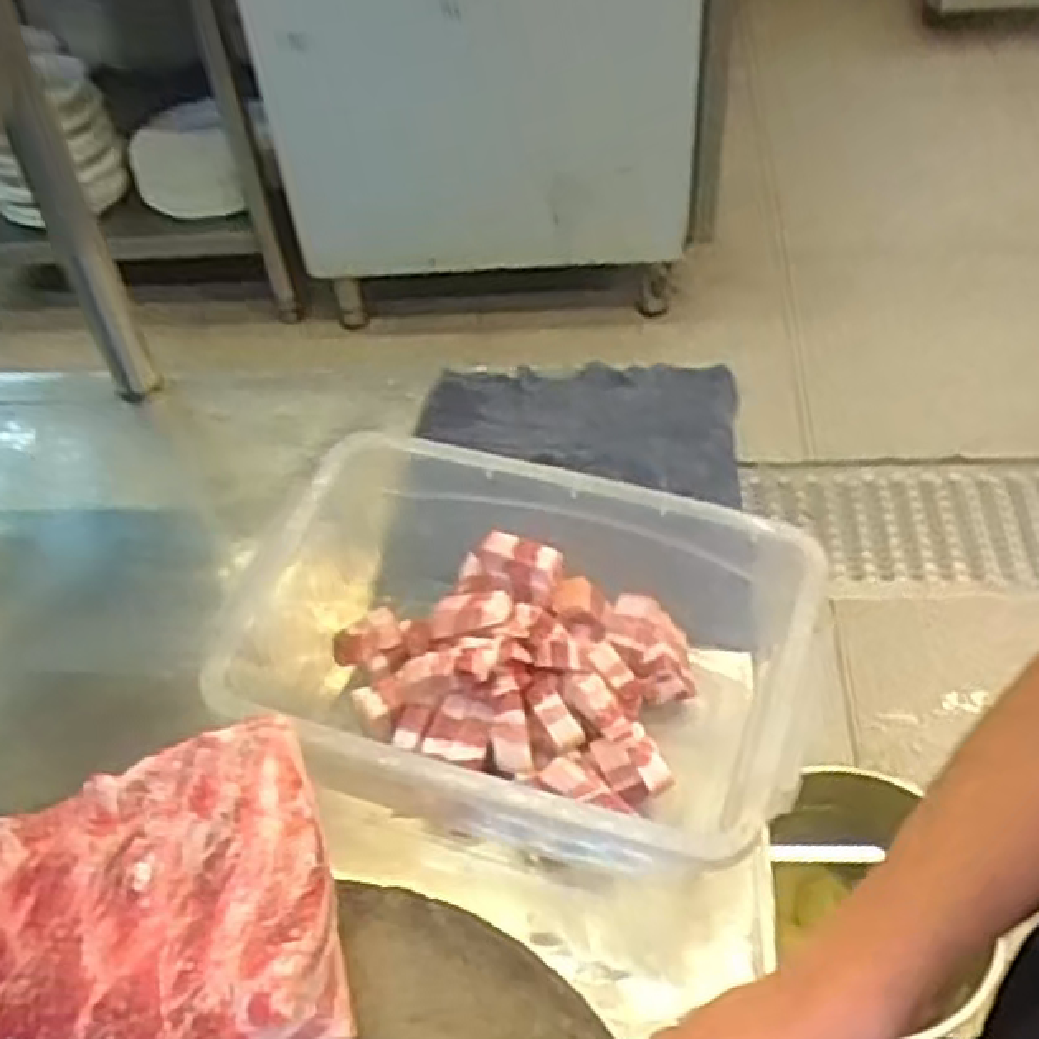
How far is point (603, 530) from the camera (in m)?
0.604
